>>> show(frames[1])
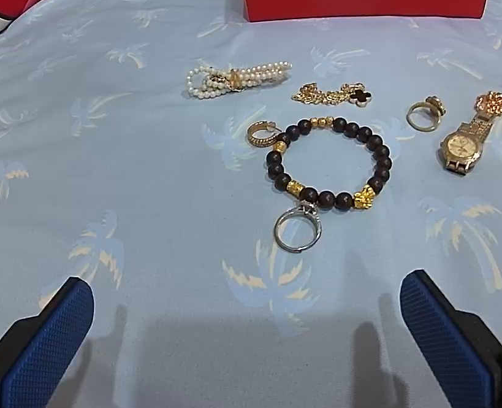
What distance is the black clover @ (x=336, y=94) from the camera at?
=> 9.0 inches
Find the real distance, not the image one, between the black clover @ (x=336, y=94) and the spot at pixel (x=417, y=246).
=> 4.6 inches
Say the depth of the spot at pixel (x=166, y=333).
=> 5.5 inches
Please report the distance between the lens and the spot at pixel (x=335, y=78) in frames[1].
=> 9.5 inches
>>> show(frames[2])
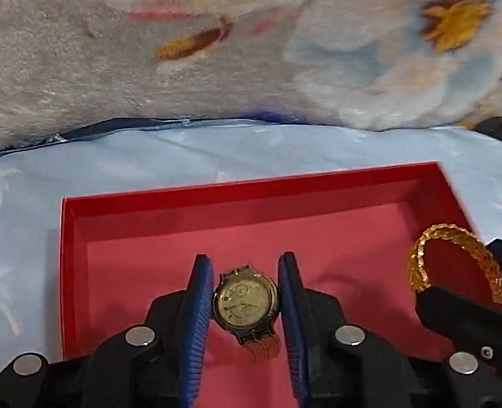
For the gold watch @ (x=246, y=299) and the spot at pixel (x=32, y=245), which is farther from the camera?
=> the spot at pixel (x=32, y=245)
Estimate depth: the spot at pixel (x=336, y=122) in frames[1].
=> 8.0 inches
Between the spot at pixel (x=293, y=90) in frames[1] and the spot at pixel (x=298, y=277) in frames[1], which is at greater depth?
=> the spot at pixel (x=293, y=90) in frames[1]
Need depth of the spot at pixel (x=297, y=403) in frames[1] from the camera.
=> 4.7 inches
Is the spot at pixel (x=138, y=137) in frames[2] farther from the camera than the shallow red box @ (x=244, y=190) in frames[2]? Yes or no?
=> yes
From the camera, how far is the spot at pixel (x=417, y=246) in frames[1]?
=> 6.0 inches
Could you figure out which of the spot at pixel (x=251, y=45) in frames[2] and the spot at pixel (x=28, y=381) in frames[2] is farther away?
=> the spot at pixel (x=251, y=45) in frames[2]
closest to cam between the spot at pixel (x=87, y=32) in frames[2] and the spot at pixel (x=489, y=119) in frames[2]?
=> the spot at pixel (x=87, y=32) in frames[2]
